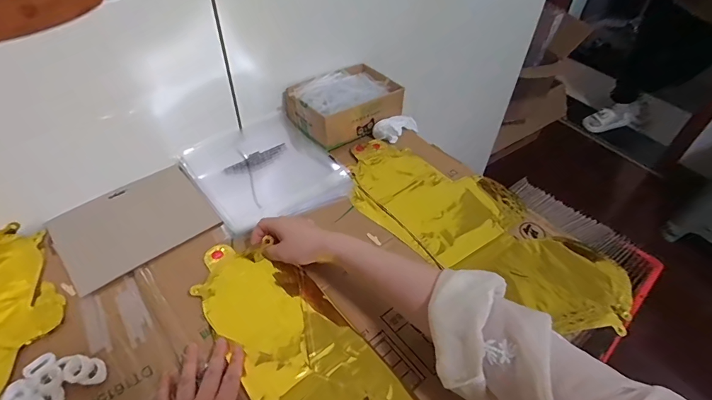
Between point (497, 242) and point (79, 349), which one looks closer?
point (79, 349)

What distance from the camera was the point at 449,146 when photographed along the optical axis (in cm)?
162.5

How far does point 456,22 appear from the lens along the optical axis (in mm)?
1201

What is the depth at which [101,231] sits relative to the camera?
0.581 meters

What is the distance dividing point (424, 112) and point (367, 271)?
1.190m

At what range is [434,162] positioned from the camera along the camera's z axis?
2.435 ft

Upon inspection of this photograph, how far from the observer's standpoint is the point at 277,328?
0.477 metres

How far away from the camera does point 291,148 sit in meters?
0.829

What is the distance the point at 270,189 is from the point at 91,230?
32.8cm

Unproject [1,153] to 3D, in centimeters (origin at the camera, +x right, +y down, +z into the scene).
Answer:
(-47.7, -6.2, 53.6)

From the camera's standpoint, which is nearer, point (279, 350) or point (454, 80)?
point (279, 350)

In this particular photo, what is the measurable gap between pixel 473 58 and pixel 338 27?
1.530 ft

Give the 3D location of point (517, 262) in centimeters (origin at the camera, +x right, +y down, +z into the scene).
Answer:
(22.9, 8.9, 56.8)

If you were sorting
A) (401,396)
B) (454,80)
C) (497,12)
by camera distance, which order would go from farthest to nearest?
(454,80)
(497,12)
(401,396)

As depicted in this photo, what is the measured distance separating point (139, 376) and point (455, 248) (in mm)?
426

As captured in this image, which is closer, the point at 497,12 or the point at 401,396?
the point at 401,396

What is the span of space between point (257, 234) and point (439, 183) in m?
0.311

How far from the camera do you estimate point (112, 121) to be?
620mm

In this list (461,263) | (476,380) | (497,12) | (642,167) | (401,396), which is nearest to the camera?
(476,380)

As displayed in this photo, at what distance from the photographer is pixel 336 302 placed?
0.510 meters

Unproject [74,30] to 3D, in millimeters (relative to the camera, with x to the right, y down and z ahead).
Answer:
(-390, -235, 553)

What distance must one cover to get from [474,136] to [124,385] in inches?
55.57

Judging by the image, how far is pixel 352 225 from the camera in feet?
1.970
